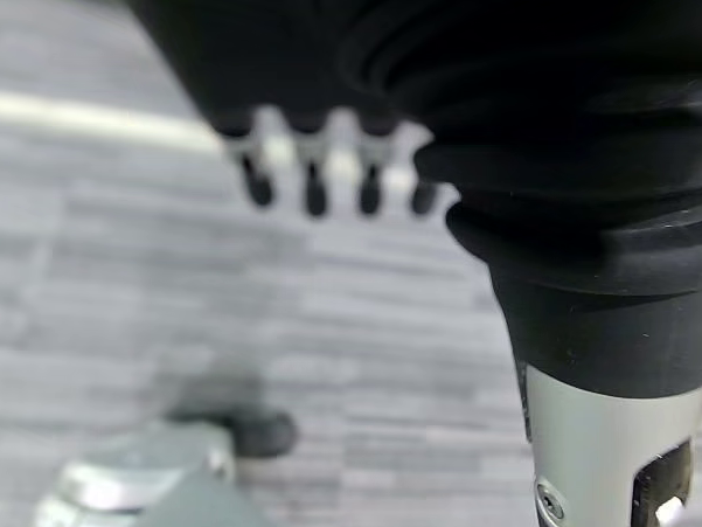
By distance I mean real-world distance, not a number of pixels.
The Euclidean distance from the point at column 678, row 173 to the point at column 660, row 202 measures 0.9 cm.
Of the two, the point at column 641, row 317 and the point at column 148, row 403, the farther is the point at column 148, row 403.
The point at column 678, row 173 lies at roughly 6.2 cm from the camera.
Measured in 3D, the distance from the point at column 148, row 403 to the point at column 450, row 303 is 48.4 cm.
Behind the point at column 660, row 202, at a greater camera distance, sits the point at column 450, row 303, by 56.0 cm.
